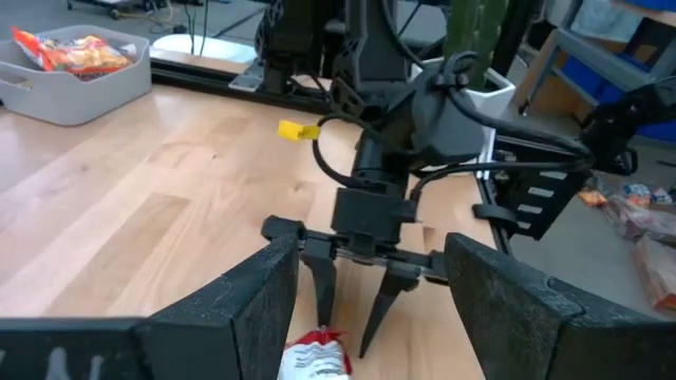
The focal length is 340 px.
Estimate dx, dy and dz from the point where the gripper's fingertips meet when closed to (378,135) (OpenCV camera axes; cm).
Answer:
(2.3, -6.8, 18.3)

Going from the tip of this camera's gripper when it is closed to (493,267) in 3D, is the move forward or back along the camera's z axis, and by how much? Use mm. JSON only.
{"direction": "back", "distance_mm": 31}

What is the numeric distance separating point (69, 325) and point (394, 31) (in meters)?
0.306

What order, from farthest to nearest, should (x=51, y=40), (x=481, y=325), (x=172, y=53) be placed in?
(x=172, y=53)
(x=51, y=40)
(x=481, y=325)

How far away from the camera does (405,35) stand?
0.898m

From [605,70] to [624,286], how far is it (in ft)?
4.880

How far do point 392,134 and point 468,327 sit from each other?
0.666 ft

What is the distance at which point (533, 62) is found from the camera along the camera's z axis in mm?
3010

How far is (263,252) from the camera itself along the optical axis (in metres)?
0.090

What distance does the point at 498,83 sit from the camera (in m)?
0.485

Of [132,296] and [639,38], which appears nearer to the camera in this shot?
[132,296]

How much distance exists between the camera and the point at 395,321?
0.316m

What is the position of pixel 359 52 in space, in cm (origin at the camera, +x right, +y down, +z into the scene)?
(1.7, -12.2, 29.6)

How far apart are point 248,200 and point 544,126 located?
3076 mm

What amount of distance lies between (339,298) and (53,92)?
46.2 centimetres

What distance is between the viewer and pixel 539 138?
63.5 centimetres

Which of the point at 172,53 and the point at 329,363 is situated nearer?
the point at 329,363

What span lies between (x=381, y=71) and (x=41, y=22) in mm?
4186

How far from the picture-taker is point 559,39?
106.57 inches

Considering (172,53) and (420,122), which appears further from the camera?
(172,53)

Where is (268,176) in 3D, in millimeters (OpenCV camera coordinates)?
(-97, -22, 462)

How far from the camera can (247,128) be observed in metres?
0.552

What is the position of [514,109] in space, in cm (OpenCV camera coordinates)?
(154.7, -74.4, 301.4)

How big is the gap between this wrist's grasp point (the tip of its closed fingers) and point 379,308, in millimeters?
188

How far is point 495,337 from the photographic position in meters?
0.077

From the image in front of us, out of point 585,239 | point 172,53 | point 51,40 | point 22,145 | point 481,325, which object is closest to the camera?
point 481,325

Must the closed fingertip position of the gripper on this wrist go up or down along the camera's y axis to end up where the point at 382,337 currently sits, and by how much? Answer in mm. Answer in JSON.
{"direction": "down", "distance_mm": 109}
